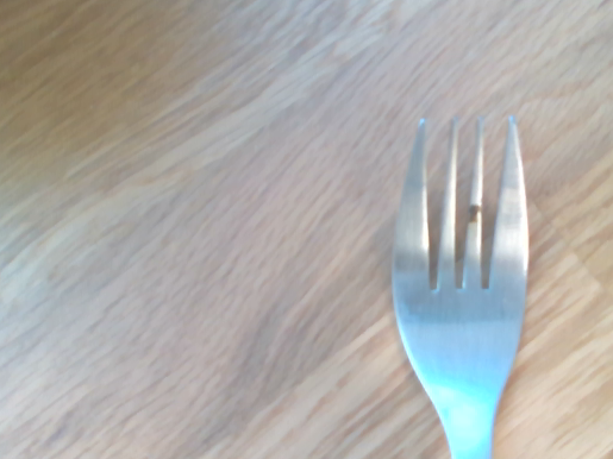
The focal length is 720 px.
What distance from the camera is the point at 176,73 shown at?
16.3 centimetres

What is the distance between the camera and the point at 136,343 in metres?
0.153

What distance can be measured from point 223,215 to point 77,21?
56 millimetres

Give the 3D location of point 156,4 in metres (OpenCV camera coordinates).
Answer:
(-0.034, -0.051, 0.166)

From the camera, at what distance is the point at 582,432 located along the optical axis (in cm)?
14.8

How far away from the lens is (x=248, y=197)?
158 mm

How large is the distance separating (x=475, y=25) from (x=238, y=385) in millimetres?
95

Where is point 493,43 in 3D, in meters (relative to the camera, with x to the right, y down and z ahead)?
(0.042, -0.042, 0.162)

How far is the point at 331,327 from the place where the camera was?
15.3cm

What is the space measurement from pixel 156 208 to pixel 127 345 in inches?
1.18

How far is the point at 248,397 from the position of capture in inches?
5.93

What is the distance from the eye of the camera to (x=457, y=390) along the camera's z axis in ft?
0.477

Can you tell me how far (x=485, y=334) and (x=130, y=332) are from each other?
0.074m

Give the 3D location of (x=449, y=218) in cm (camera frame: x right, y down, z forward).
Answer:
(3.1, -0.2, 15.5)

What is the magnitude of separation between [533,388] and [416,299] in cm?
3.0

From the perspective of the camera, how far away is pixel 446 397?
146mm

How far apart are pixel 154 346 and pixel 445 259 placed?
64mm

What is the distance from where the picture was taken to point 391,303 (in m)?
0.153
